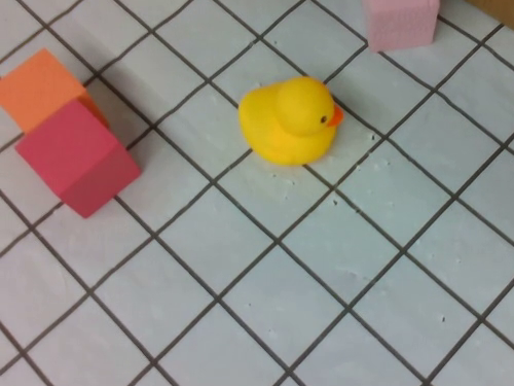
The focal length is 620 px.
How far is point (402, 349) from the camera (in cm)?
28.7
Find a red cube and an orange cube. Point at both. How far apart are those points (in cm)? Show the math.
Red cube: at (72, 150), depth: about 29.2 cm
Orange cube: at (39, 86), depth: about 30.6 cm
Gap in the image plane: about 3.9 cm
Depth gap = 30.6 - 29.2 = 1.4 cm
Total distance = sqrt(gap in the image plane^2 + depth gap^2) = sqrt(3.9^2 + 1.4^2) = 4.1 cm
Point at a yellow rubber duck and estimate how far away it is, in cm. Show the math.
Location: (291, 117)
Edge pixels: (244, 136), (340, 109)
Apparent size = sqrt((340 - 244)^2 + (136 - 109)^2) = 100 px
Real size: about 5.1 cm
Depth = focal length * real size / apparent size = 620 * 5.1 / 100 = 31.6 cm
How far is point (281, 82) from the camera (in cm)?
32.3
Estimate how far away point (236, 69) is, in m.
0.348
